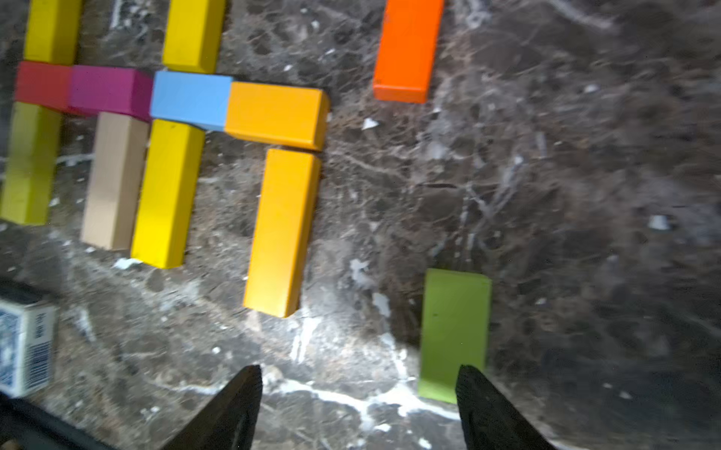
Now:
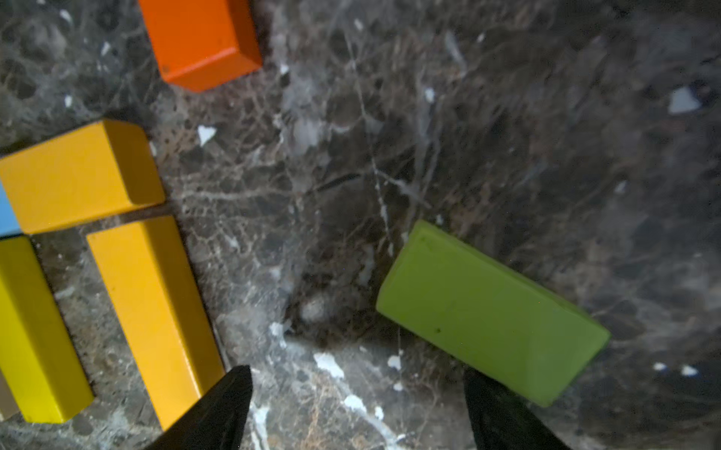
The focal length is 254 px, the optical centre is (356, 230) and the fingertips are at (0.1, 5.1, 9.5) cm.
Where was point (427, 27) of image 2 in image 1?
[530, 124]
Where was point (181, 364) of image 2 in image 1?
[286, 266]
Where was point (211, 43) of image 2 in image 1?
[411, 80]
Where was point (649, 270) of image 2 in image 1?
[615, 316]
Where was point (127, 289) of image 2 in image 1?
[277, 193]
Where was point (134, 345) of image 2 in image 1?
[259, 231]
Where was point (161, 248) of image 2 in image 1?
[312, 178]
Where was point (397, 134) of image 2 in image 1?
[490, 173]
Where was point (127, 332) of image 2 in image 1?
[258, 224]
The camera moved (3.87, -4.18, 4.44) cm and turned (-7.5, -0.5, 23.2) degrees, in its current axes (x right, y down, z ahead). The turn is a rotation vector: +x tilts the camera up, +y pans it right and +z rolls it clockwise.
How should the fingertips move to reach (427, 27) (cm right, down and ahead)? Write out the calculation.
Same point in image 1: (530, 124)
Lens distortion: small
Corrected for the turn = (530, 124) rotated by (7.5, 0.5, -23.2) degrees = (480, 14)
Parallax in x = 480 - 427 = 53 px
Pixels from centre = 480 - 356 = 124 px
Depth = (focal length · move right - pixels from centre · move ahead) / parallax = (254 · 3.87 - 124 · 4.44) / 53 = (982.98 - 550.56) / 53 = 432.42 / 53 = 8.2 cm
Right of the camera ≈ 2.3 cm
Down from the camera ≈ -6.1 cm
From the fingertips = (right, down, depth) - fingertips = (2.3, -6.1, 8.2) - (0.1, 5.1, 9.5) = (2.2, -11.2, -1.3) cm
Would the fingertips close on that exact spot? no
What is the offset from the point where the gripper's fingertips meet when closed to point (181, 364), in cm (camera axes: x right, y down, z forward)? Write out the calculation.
Same point in image 1: (286, 266)
Lens distortion: small
Corrected for the turn = (286, 266) rotated by (7.5, 0.5, -23.2) degrees = (302, 257)
Parallax in x = 302 - 181 = 121 px
Pixels from centre = 302 - 356 = -54 px
Depth = (focal length · move right - pixels from centre · move ahead) / parallax = (254 · 3.87 - (-54) · 4.44) / 121 = (982.98 - (-239.76)) / 121 = 1222.74 / 121 = 10.1 cm
Right of the camera ≈ -7.0 cm
Down from the camera ≈ 5.0 cm
From the fingertips = (right, down, depth) - fingertips = (-7.0, 5.0, 10.1) - (0.1, 5.1, 9.5) = (-7.1, -0.1, 0.6) cm
Would the fingertips close on that exact spot? no
